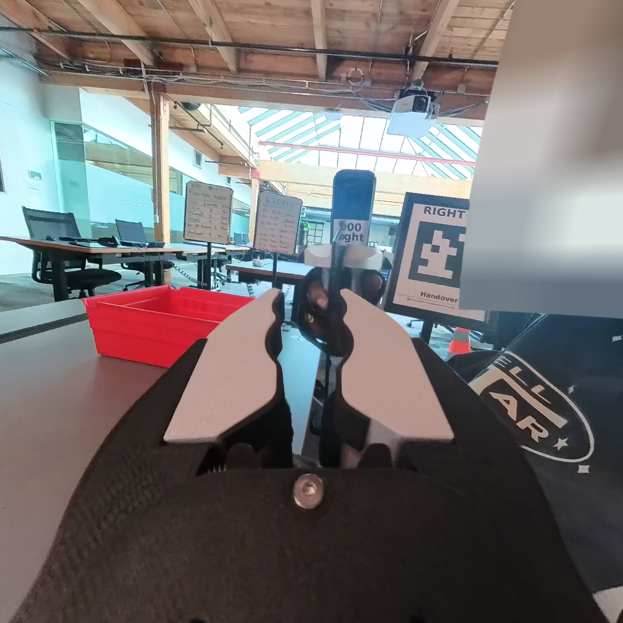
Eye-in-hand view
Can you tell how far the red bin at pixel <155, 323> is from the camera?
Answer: Maybe 42.3 cm.
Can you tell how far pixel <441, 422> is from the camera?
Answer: Maybe 6.5 cm.
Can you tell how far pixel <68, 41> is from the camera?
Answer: Maybe 375.5 cm.
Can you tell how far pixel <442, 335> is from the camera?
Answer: Maybe 347.8 cm.
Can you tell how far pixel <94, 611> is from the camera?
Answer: Maybe 3.7 cm.
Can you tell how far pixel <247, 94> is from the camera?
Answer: Maybe 381.3 cm.
